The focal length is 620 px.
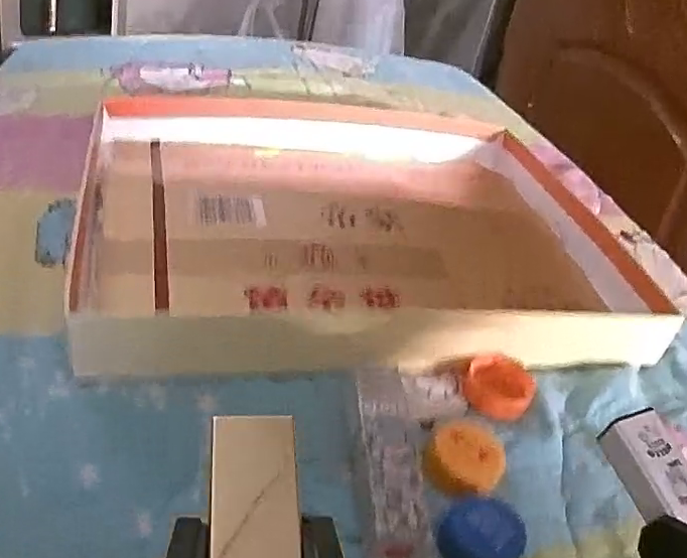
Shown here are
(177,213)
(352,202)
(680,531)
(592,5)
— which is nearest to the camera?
(680,531)

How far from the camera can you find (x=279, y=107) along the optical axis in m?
0.411

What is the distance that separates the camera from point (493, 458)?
0.718ft

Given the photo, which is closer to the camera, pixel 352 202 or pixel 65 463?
pixel 65 463

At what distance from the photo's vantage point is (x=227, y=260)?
29.7cm

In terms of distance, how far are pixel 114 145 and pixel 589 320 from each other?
0.988 feet

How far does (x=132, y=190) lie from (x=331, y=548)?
0.276 metres

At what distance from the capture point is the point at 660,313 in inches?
12.26

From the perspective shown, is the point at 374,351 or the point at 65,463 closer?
the point at 65,463

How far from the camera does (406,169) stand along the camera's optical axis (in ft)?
1.407

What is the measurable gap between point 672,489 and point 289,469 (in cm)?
12.5

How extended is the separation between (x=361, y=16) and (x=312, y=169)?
4.066 feet

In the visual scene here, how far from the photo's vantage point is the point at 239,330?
225 millimetres

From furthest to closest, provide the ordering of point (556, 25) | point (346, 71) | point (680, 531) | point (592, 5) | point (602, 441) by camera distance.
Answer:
point (556, 25), point (592, 5), point (346, 71), point (602, 441), point (680, 531)

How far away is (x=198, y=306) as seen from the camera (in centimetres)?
26.8

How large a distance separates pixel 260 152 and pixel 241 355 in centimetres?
20.7

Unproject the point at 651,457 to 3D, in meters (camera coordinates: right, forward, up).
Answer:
(0.098, 0.171, -0.051)

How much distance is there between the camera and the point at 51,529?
167 millimetres

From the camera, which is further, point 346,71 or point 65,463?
point 346,71

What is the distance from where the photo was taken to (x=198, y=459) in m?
0.204

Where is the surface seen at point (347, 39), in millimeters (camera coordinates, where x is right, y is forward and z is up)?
(24, 1520, 621)

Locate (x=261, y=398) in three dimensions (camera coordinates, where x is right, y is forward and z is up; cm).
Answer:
(-3.2, 23.4, -4.6)

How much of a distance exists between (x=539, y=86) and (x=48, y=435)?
1111 mm
